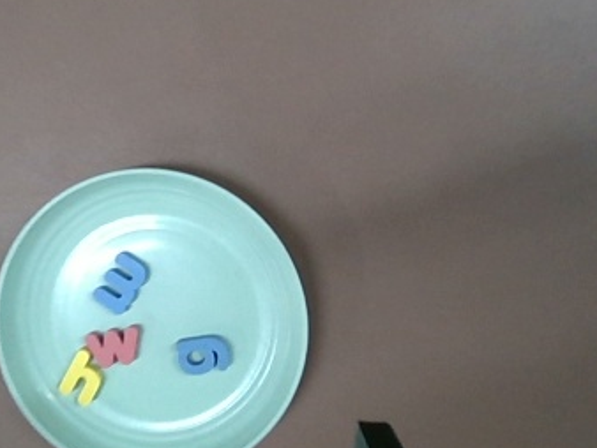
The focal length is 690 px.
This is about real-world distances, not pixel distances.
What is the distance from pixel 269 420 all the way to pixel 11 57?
288 mm

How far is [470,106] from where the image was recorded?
1.452ft

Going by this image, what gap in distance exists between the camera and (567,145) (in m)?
0.45

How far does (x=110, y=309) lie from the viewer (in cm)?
43.9

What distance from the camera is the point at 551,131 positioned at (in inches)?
17.57

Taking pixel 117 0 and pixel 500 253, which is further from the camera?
pixel 500 253

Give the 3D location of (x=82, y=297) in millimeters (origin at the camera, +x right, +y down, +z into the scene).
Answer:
(-143, 49, 439)

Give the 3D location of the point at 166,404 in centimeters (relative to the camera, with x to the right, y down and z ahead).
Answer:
(-8.7, 11.9, 44.8)

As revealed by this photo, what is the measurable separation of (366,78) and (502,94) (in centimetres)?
8.4

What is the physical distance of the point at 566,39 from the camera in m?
0.44

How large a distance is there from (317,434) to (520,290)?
159 mm

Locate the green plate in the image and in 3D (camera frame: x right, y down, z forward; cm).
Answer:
(36,388), at (-17.2, 10.9, 43.3)

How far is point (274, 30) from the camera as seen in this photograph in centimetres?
43.2

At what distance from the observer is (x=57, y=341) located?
1.441ft

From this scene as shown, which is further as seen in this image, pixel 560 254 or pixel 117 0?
pixel 560 254

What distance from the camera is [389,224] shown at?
0.45 m

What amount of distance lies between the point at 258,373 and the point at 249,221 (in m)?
0.10
